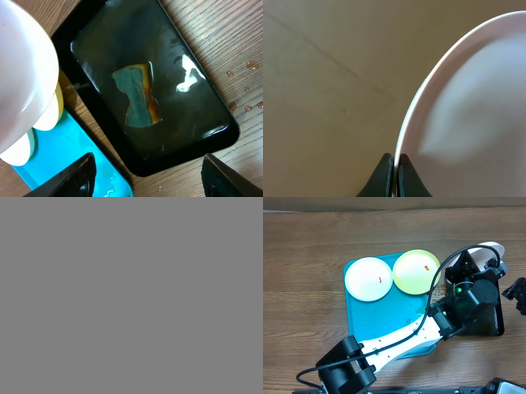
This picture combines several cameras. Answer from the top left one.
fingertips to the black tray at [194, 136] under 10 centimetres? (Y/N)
N.

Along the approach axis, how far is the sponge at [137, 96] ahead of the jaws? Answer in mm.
Around 172 millimetres.

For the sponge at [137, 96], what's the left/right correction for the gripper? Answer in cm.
Left by 1.6 centimetres.

